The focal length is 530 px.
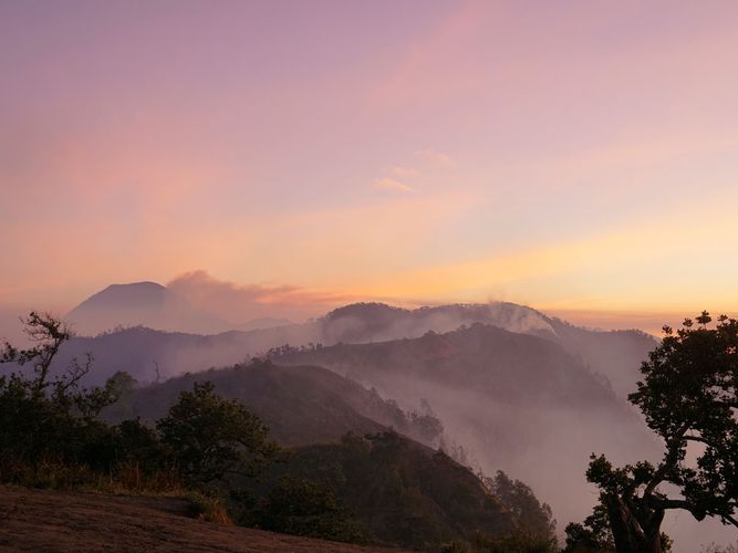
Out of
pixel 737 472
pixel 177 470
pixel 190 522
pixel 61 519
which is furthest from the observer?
pixel 177 470

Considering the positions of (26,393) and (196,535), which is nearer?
(196,535)

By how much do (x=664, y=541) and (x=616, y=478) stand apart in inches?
141

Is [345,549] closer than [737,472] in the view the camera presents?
Yes

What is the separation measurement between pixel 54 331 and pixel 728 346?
39444mm

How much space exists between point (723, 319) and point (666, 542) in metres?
7.58

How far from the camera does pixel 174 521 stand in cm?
1022

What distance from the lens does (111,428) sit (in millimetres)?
23936

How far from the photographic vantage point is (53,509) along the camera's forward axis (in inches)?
377

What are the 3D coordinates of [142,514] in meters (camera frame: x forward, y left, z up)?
(10.31, 4.45, -4.67)

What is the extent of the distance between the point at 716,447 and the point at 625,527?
4.03 meters

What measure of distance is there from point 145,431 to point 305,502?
8.55 m

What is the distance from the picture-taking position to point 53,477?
40.2 ft

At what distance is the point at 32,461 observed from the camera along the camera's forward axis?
15.5 m

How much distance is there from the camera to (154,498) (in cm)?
1282

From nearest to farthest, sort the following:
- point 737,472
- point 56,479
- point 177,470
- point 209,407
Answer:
1. point 56,479
2. point 737,472
3. point 177,470
4. point 209,407

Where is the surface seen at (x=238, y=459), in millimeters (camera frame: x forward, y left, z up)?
(29724, 7380, -10326)

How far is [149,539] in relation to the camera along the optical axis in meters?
8.43

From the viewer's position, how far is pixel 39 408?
23.6m

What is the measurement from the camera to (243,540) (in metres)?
9.64

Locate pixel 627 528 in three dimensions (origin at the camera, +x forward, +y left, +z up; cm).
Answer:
(1450, -711, -692)

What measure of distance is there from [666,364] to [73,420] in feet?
77.8
